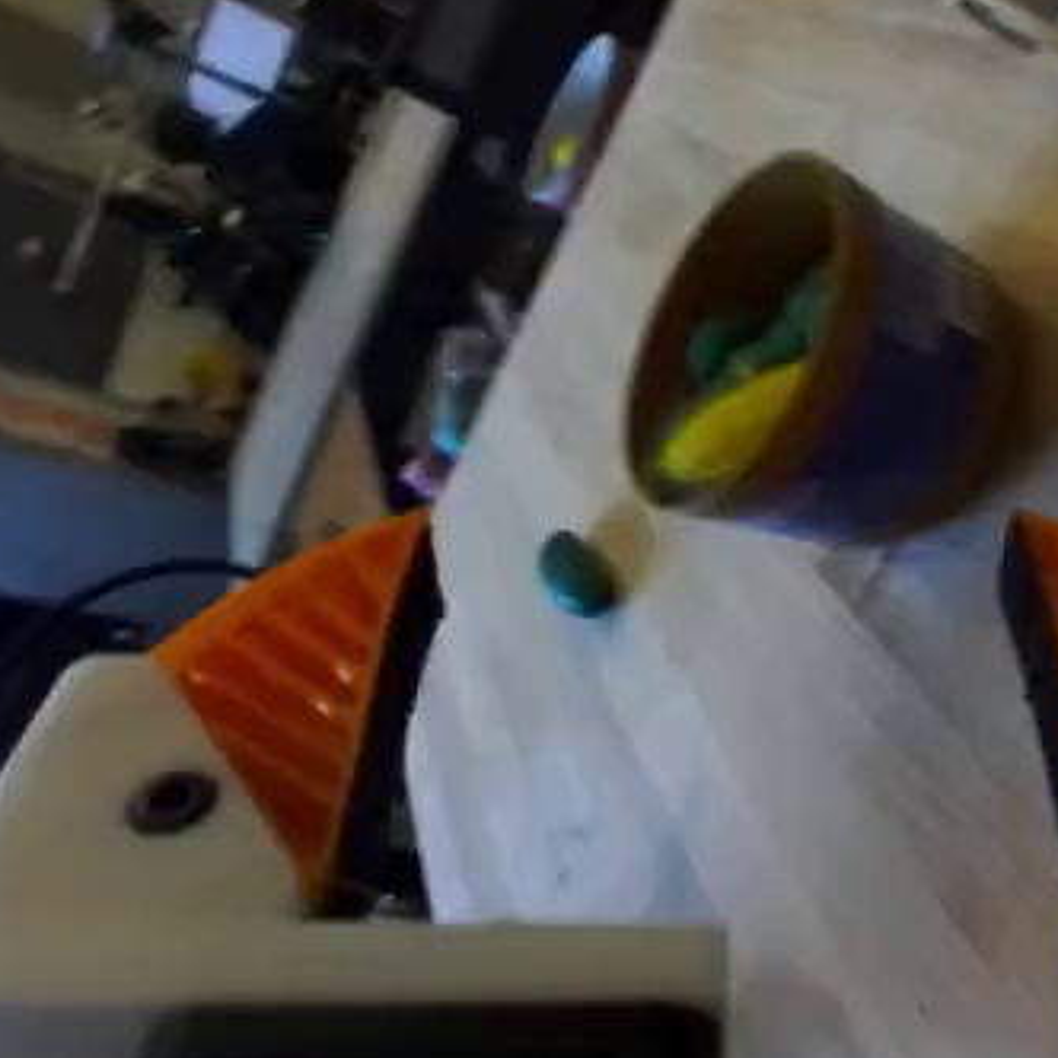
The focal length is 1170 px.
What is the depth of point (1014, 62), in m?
0.488
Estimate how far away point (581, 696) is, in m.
0.654
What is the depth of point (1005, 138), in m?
0.476
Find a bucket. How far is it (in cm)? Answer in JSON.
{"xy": [871, 460], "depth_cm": 38.8}
